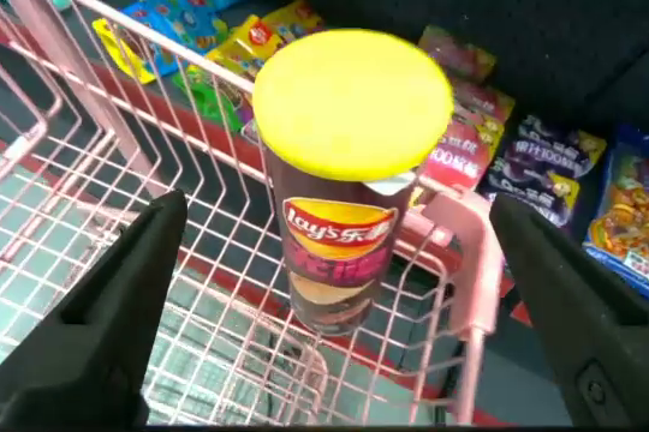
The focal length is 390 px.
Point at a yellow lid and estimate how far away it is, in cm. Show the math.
Location: (353, 102)
Edge pixels: (252, 105), (452, 105)
Apparent span = 452 - 252 = 200 px
Real span ≈ 6.9 cm
Distance = focal length × real span / apparent span = 390 × 6.9 / 200 = 13.5 cm
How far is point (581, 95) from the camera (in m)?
0.535
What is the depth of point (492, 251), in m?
0.214
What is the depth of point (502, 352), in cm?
81.2
